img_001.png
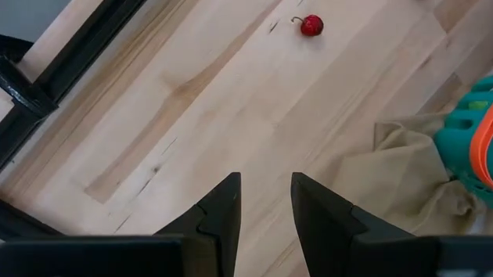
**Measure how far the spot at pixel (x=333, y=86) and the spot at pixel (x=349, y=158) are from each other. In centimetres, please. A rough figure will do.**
About 9 centimetres apart.

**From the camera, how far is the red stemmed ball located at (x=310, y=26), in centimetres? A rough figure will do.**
Depth: 26 centimetres.

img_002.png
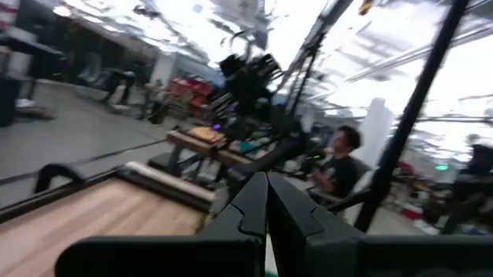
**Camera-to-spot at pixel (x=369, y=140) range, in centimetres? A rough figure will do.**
I'd say 391 centimetres.

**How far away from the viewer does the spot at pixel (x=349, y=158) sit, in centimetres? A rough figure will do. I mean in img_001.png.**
It's 30 centimetres away.

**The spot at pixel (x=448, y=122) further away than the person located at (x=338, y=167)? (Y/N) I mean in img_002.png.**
Y

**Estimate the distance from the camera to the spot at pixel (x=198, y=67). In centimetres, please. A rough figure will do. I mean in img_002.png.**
474 centimetres from the camera.

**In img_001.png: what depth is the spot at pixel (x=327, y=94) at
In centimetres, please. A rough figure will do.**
It's about 30 centimetres away.

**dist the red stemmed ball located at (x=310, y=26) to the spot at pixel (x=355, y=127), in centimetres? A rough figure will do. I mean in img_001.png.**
It comes to 13 centimetres.

